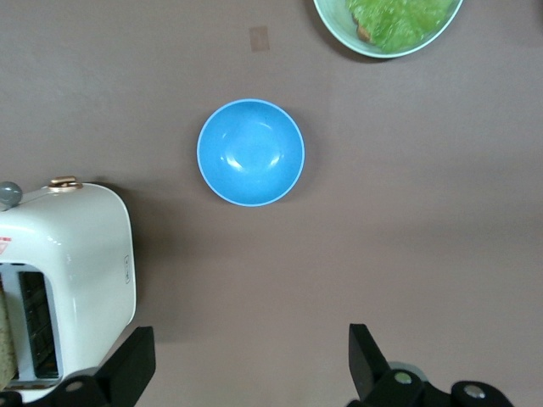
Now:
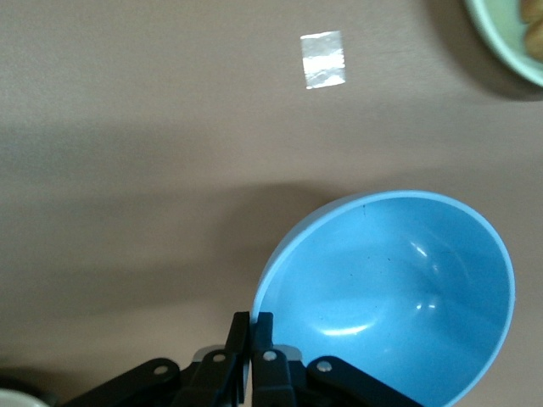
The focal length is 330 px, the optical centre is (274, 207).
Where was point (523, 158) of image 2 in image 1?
[368, 94]
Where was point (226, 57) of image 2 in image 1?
[216, 36]
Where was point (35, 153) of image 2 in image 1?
[130, 75]
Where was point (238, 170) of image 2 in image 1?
[219, 89]
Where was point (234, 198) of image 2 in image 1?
[216, 103]
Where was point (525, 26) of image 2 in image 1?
[356, 25]
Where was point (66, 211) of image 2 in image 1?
[140, 104]
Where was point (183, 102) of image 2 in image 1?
[195, 55]
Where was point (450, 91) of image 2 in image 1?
[323, 56]
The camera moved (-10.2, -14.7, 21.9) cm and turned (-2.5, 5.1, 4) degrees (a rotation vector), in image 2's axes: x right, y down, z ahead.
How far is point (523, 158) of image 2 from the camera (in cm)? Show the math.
Same point in image 1: (368, 94)
Lens distortion: small
With the camera's turn undone = (368, 94) rotated by (2.5, -5.1, -4) degrees = (330, 75)
Parallax in x = 330 − 523 = -193 px
Pixels from centre = 330 − 274 = 56 px
Depth = (focal length × move right − pixels from centre × move ahead) / parallax = (330 × (-10.2) − 56 × 21.9) / (-193) = (-3366 − 1226.4) / (-193) = -4592.4 / (-193) = 23.8 cm
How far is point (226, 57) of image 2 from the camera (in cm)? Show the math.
Same point in image 1: (216, 36)
Lens distortion: small
With the camera's turn undone = (216, 36) rotated by (2.5, -5.1, -4) degrees = (170, 19)
Parallax in x = 170 − 226 = -56 px
Pixels from centre = 170 − 274 = -104 px
Depth = (focal length × move right − pixels from centre × move ahead) / parallax = (330 × (-10.2) − (-104) × 21.9) / (-56) = (-3366 − (-2277.6)) / (-56) = -1088.4 / (-56) = 19.4 cm
